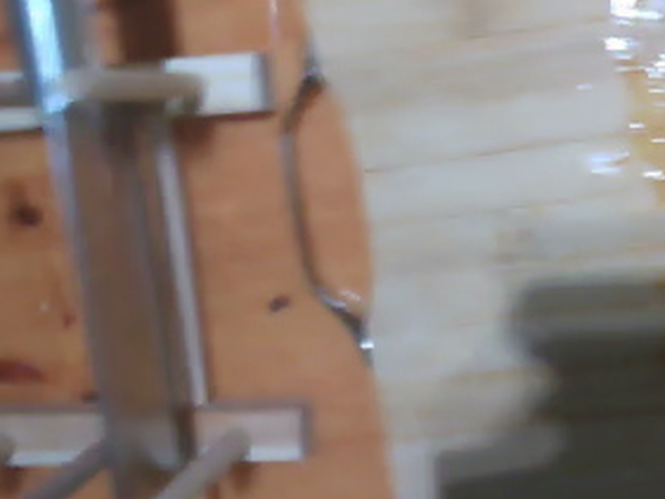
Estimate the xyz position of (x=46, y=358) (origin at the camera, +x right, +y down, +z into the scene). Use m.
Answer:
(-0.104, 0.040, 0.414)

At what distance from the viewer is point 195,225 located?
1.296 feet

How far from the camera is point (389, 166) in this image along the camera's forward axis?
1.186 feet

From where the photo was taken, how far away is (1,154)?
407 millimetres

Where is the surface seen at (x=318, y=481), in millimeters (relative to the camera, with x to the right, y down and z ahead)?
(-5, 86, 398)

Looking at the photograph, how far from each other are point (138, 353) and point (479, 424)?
115mm

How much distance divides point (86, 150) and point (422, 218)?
0.359 feet

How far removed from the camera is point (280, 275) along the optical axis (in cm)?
39.1

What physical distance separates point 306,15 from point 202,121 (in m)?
0.06

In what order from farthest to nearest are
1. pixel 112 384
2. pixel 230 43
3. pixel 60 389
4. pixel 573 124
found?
pixel 60 389, pixel 230 43, pixel 573 124, pixel 112 384

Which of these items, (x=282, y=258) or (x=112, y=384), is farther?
(x=282, y=258)

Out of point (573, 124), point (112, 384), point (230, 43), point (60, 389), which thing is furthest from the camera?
point (60, 389)

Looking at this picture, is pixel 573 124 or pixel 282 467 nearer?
pixel 573 124

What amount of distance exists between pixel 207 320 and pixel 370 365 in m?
0.07

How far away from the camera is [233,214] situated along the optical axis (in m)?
0.39

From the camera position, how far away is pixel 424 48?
0.35m

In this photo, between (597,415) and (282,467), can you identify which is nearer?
(597,415)

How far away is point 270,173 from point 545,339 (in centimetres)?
11.3

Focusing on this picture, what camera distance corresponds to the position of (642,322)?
349 mm

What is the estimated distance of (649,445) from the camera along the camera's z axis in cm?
35.5

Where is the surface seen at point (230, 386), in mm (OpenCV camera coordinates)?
(-37, 50, 400)

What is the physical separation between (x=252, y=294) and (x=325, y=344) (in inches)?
1.25

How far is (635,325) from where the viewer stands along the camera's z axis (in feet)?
1.15
